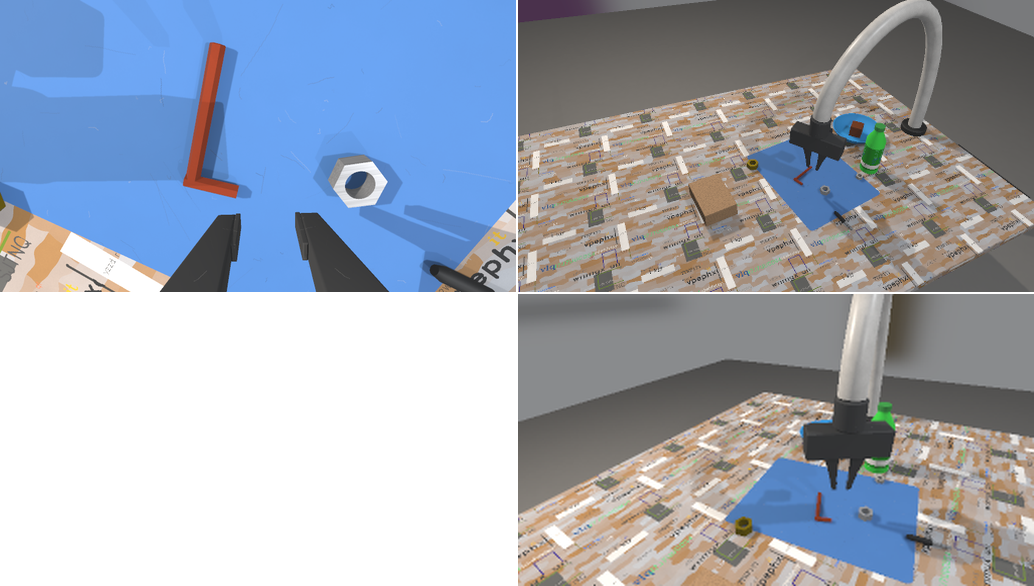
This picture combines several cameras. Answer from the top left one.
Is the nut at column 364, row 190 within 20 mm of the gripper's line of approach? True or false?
false
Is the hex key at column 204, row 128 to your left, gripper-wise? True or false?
true
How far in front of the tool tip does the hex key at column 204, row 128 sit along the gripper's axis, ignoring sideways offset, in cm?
5.9 cm ahead.
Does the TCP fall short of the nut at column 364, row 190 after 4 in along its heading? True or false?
false
